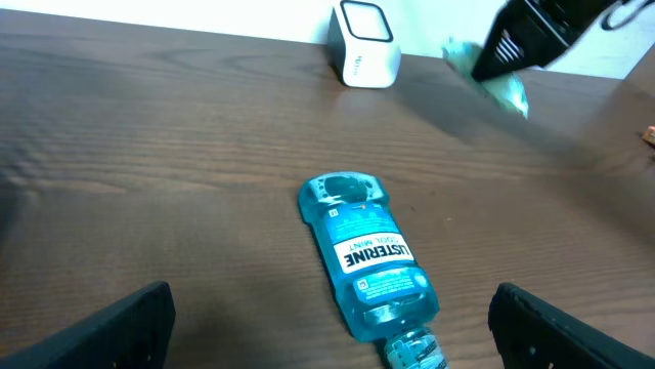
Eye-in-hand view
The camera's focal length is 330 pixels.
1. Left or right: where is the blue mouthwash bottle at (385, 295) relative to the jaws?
right
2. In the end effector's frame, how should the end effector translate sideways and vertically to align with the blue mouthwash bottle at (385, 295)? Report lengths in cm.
right by 3.6, then down by 8.4
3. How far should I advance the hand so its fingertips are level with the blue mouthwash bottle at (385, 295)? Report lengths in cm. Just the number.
8.8
